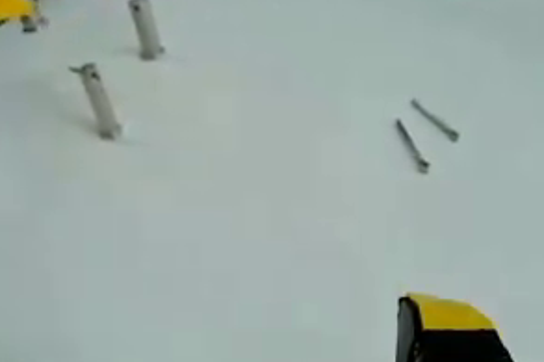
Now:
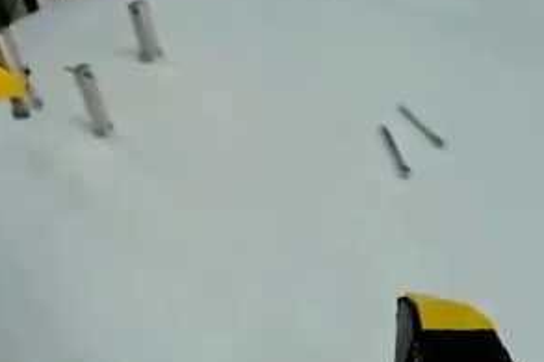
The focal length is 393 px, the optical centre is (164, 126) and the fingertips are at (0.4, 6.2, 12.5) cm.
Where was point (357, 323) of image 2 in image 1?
[362, 322]
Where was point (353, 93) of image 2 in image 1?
[356, 89]
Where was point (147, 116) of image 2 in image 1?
[151, 113]
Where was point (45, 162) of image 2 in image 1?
[47, 162]
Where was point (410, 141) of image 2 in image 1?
[424, 134]
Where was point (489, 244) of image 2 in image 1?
[502, 236]
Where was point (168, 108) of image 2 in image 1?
[175, 106]
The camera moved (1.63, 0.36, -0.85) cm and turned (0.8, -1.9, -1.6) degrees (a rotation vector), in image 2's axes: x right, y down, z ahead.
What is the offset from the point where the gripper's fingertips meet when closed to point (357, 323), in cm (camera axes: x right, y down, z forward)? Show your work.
Match in image 1: (362, 322)
Lens distortion: too large to triangulate
Depth ≈ 15.3 cm
Right of the camera ≈ 9.2 cm
Down from the camera ≈ 9.3 cm
From the fingertips = (right, down, depth) - fingertips = (9.2, 9.3, 15.3) - (0.4, 6.2, 12.5) = (8.8, 3.1, 2.8) cm
Between the fingers? no
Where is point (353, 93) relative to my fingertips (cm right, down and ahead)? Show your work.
Match in image 1: (356, 89)
Lens distortion: too large to triangulate
Depth ≈ 29.2 cm
Right of the camera ≈ 15.4 cm
Down from the camera ≈ -2.7 cm
From the fingertips = (right, down, depth) - fingertips = (15.4, -2.7, 29.2) - (0.4, 6.2, 12.5) = (15.0, -8.9, 16.7) cm
Between the fingers? no
